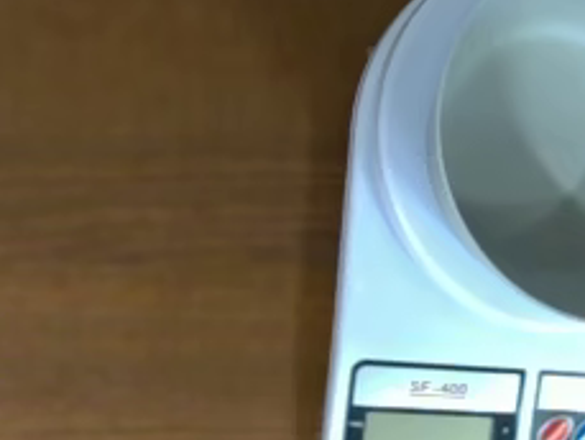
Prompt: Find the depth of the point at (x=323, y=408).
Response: 31.8 cm

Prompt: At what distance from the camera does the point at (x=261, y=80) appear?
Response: 32.4 cm

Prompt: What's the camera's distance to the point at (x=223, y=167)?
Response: 32.0 cm

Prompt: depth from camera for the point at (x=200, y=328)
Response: 31.4 cm

